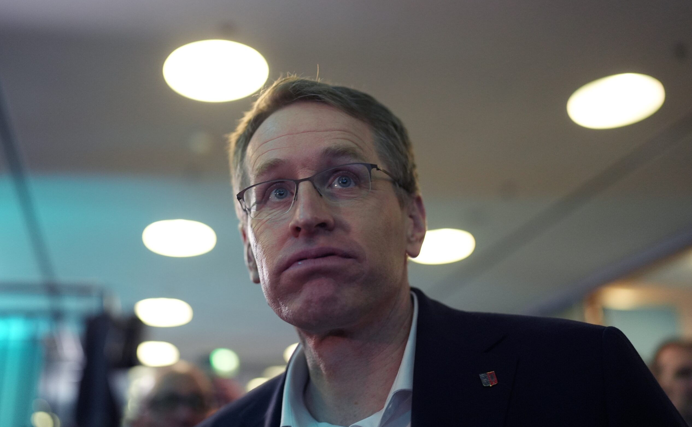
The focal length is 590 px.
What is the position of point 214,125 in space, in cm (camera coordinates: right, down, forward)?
(-95, -63, 428)

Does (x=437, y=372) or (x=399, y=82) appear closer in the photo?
(x=437, y=372)

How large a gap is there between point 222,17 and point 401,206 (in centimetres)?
213

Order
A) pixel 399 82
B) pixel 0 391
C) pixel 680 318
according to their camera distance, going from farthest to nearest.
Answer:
pixel 680 318 > pixel 0 391 > pixel 399 82

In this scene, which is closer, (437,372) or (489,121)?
(437,372)

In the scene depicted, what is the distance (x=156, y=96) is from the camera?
3.93 meters

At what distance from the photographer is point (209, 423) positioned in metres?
1.76

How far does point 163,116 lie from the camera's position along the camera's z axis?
419 cm

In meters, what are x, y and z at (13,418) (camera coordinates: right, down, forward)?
(-3.45, 2.13, 6.17)

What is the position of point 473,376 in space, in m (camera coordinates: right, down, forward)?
(0.27, 0.35, 1.27)

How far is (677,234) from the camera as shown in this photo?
6585 mm

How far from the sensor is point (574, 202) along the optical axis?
5713 millimetres

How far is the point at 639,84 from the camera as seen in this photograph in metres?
3.72

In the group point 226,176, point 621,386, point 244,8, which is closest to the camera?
point 621,386

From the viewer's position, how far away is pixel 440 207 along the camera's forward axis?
5.76 metres

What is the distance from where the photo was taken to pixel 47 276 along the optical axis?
7781 mm

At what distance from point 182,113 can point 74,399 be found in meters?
2.30

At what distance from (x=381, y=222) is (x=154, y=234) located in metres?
4.48

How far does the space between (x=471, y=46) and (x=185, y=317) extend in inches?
263

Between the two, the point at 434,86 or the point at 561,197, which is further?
the point at 561,197

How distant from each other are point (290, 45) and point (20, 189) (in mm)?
3152

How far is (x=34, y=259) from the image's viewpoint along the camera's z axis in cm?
711

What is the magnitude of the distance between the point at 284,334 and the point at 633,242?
21.1 ft
